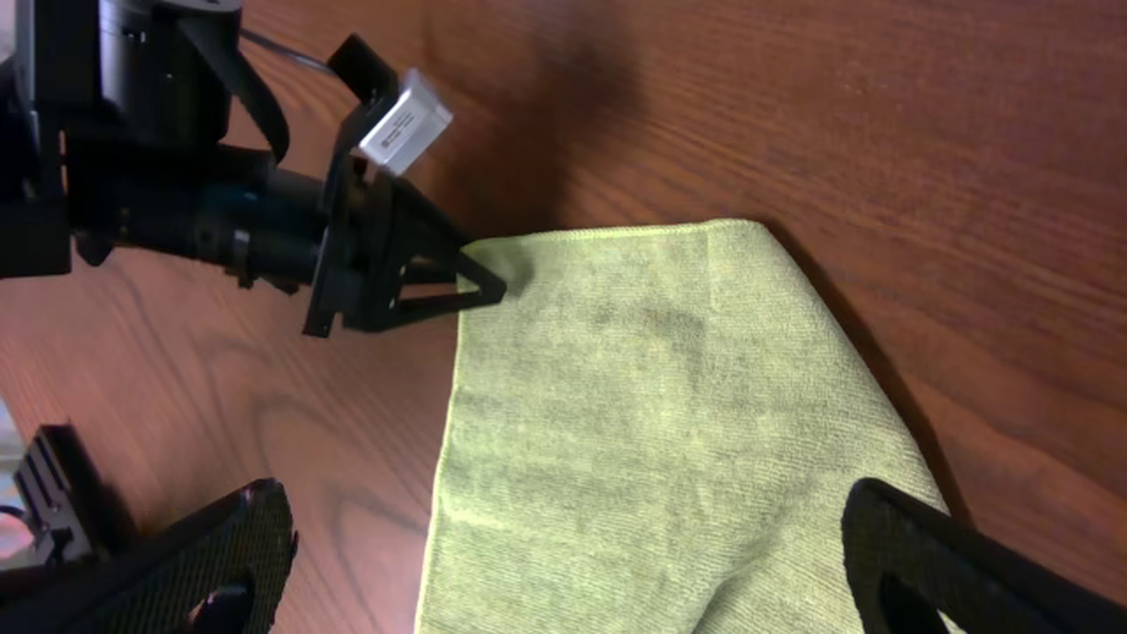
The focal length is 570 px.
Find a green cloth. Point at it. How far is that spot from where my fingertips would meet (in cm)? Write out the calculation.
Where the fingertips would meet: at (557, 524), depth: about 9.5 cm
Green cloth: at (675, 421), depth: about 28.6 cm
Forward = object depth - fingertip depth = 28.6 - 9.5 = 19.1 cm
Right of the fingertips: about 5.9 cm
Down from the fingertips: about 1.9 cm
Total distance = sqrt(forward^2 + right^2 + down^2) = sqrt(19.1^2 + 5.9^2 + 1.9^2) = 20.1 cm
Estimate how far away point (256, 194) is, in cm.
25.8
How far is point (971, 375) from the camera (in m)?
0.235
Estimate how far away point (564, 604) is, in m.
0.292
